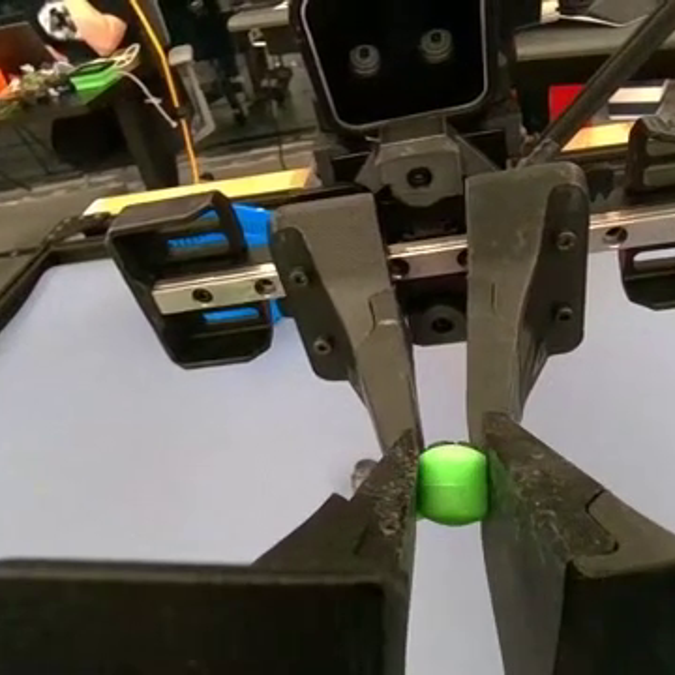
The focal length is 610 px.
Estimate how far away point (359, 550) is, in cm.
6.1
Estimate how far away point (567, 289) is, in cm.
16.3
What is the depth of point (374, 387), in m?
0.133
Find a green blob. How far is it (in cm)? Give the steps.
Location: (452, 465)
Edge pixels: (452, 445), (452, 525)
Span in pixels = 525 - 445 = 80 px
Real span ≈ 1.3 cm
Distance = focal length * real span / span in pixels = 610 * 1.3 / 80 = 9.9 cm
